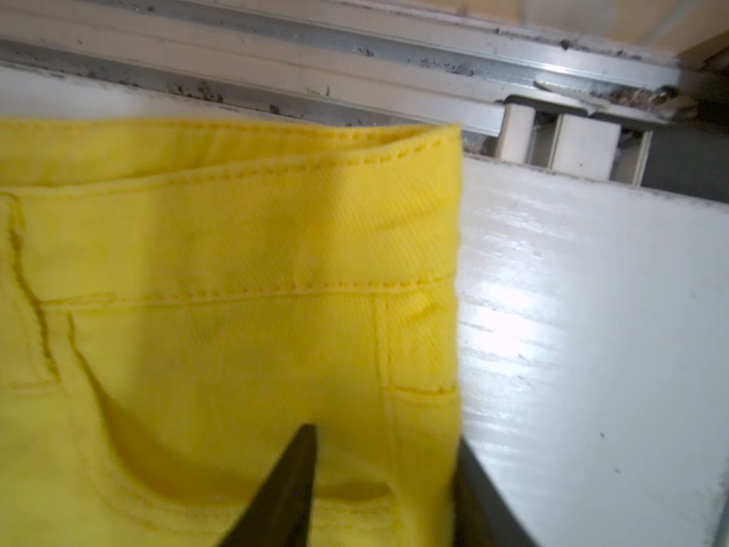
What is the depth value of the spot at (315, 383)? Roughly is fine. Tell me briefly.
The depth of the spot at (315, 383) is 0.09 m.
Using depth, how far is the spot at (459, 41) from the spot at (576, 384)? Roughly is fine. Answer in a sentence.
The actual distance between the spot at (459, 41) and the spot at (576, 384) is close to 0.12 m.
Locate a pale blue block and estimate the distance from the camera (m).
I don't see the pale blue block anywhere in the frame.
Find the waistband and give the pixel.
(213, 190)
